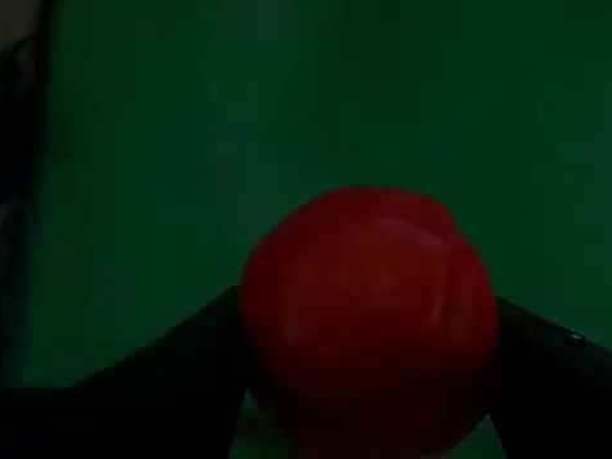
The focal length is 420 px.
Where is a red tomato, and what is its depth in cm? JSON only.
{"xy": [367, 298], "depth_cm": 7.7}
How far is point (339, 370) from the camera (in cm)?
7.8
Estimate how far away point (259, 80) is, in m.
0.363
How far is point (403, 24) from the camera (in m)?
0.394
